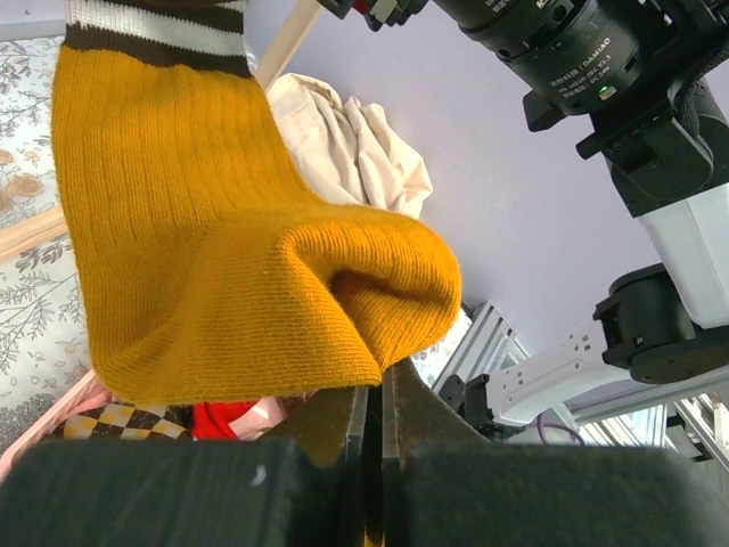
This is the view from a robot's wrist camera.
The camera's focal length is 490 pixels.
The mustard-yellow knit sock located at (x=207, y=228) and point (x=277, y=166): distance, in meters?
0.033
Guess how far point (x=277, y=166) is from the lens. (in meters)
0.153
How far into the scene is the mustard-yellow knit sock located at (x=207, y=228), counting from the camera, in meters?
0.133
